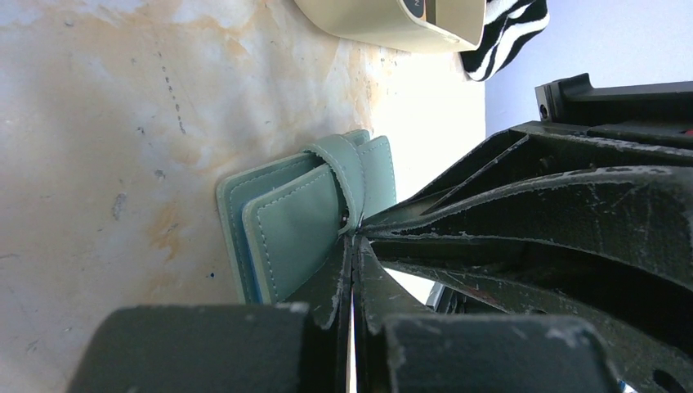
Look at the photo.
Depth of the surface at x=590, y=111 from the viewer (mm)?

about 122mm

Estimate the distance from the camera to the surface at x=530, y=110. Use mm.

about 578mm

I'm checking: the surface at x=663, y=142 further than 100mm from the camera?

no

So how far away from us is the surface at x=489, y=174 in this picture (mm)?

about 131mm

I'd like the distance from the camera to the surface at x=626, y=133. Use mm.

about 88mm

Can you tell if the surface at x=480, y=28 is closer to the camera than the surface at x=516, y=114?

yes

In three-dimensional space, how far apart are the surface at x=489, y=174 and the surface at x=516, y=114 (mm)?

about 528mm

